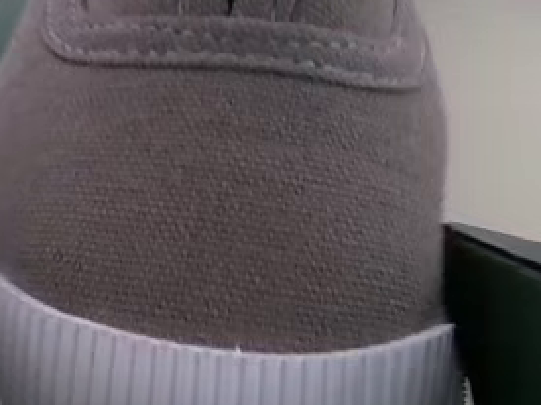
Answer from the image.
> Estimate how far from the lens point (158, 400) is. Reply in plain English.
That's 8cm.
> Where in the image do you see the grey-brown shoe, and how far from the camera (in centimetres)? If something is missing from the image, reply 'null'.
(213, 162), 8cm
